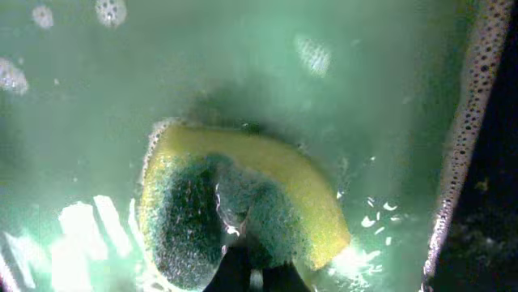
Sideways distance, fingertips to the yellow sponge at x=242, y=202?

0.5cm to the left or so.

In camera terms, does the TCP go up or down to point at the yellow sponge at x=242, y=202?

Up, toward the yellow sponge at x=242, y=202.

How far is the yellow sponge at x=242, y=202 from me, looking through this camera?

Roughly 8.2cm.

